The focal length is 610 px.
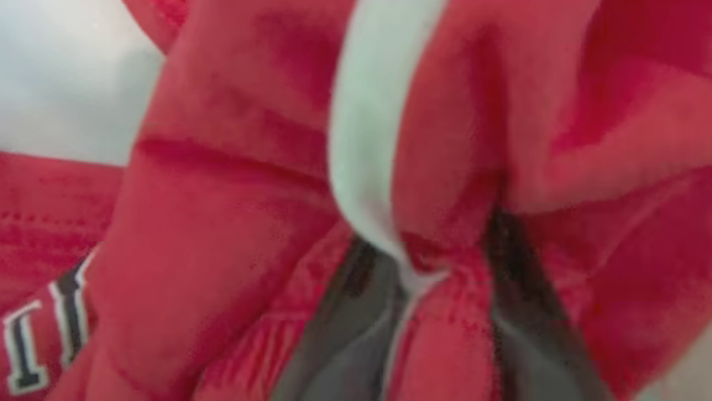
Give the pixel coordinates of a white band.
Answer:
(397, 51)

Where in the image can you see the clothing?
(249, 176)

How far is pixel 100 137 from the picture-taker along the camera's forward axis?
13.4cm

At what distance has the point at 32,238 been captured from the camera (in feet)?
0.41

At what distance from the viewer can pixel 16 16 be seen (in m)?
0.13

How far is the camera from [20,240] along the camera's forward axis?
0.407 ft

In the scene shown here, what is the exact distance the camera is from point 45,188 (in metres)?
0.13
